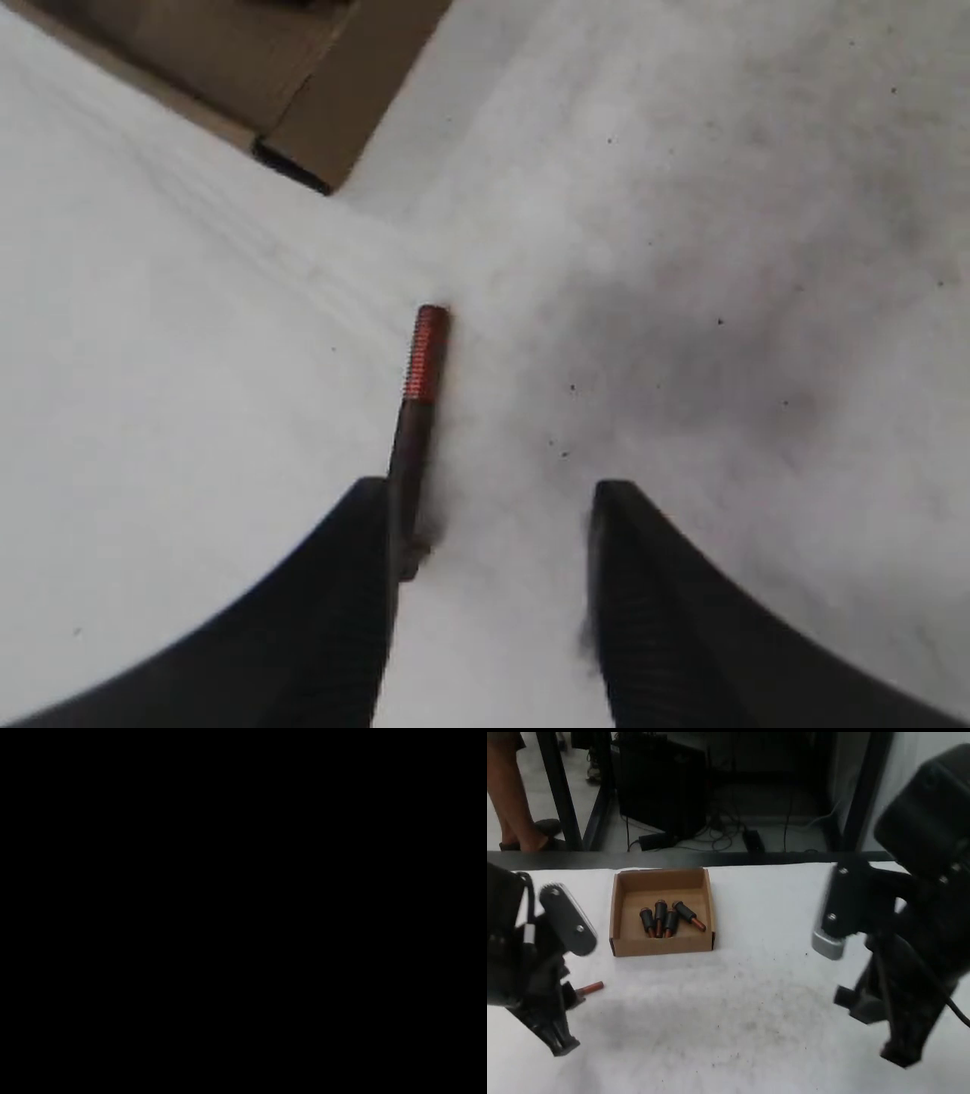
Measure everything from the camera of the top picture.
### From this vantage point, how far off is the loose bolt at <413, 407>? Use a full sentence.
From the viewpoint of this photo, the loose bolt at <413, 407> is 20.1 cm away.

### Please report the distance between the lens and the box at <311, 114>. Use a full sentence.
Looking through the camera, the box at <311, 114> is about 19.5 cm away.

### Looking at this photo, what's the depth of the surface at <792, 26>? Use a full sentence.
The depth of the surface at <792, 26> is 19.2 cm.

### Tell me if the surface at <550, 268> is beyond 10 cm from the camera. Yes or no?
yes

### Find how much deeper the surface at <162, 498> is than the surface at <539, 550> in this image. Use a full sentence.
Compared with the surface at <539, 550>, the surface at <162, 498> is farther from the lens by 4.0 cm.

### Is the surface at <93, 459> or the surface at <920, 352> the nearer one? Use a full sentence.
In this photo, of the surface at <93, 459> and the surface at <920, 352>, the one closer to the camera is the surface at <920, 352>.

### Measure how far the box at <311, 114> and the surface at <792, 26> are from each other. Use a full sentence.
The surface at <792, 26> lies at a distance from the box at <311, 114> of about 12.5 cm.

